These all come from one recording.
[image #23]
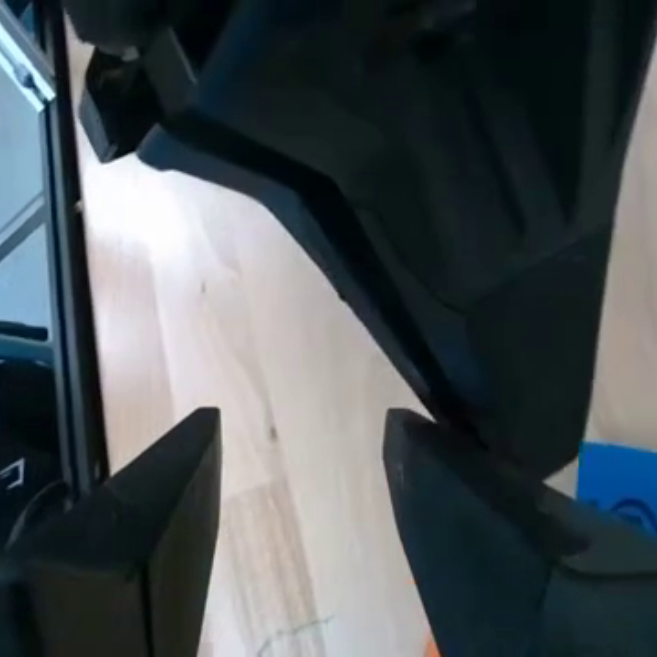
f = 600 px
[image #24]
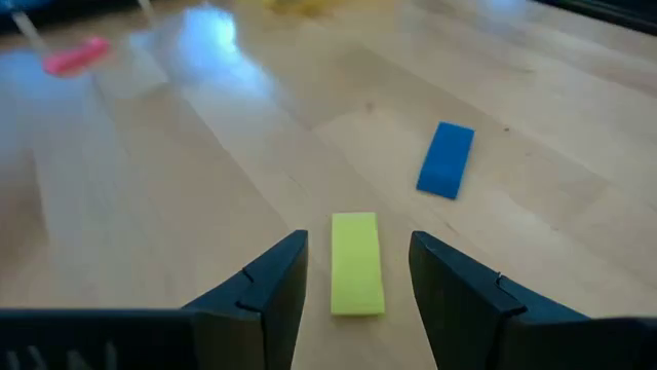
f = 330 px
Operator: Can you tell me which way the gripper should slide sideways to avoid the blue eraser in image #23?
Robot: Left
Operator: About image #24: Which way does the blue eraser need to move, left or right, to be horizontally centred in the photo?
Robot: Left
